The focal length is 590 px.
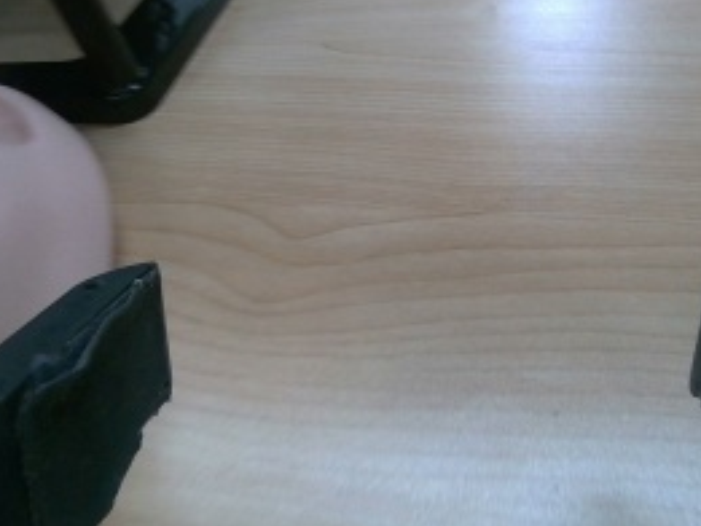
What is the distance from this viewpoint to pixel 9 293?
0.147 metres

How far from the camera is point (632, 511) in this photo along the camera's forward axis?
12.3 cm

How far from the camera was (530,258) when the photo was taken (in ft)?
0.550

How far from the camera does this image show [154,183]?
0.714 feet

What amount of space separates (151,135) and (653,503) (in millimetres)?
210

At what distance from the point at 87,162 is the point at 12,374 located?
148 millimetres

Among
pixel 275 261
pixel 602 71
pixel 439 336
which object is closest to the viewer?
pixel 439 336

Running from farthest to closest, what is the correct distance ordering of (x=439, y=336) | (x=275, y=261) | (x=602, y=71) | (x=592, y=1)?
(x=592, y=1) > (x=602, y=71) > (x=275, y=261) > (x=439, y=336)

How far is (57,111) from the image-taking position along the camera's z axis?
250 mm

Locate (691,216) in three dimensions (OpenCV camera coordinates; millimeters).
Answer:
(101, -14, 167)

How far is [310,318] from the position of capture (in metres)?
0.169

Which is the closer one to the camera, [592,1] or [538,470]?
[538,470]

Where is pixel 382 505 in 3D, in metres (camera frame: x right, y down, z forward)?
(0.008, 0.055, 0.134)

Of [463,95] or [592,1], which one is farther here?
[592,1]

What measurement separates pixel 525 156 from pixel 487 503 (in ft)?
0.371

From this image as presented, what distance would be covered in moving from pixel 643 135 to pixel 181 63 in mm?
193

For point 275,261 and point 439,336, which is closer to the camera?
point 439,336

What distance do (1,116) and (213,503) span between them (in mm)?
148

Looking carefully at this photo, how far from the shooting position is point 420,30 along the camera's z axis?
251 mm

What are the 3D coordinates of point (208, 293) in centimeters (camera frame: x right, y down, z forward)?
(-4.3, 0.9, 18.1)

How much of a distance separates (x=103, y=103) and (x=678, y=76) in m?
0.223

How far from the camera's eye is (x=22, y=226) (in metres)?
0.158

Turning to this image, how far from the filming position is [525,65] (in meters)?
0.224
